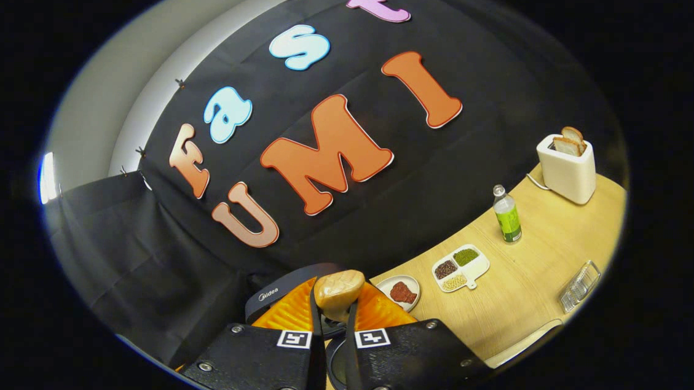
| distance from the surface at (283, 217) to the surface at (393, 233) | 0.43 m |
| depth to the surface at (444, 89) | 0.51 m |
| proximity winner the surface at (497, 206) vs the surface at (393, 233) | the surface at (497, 206) |
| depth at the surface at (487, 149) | 0.57 m |
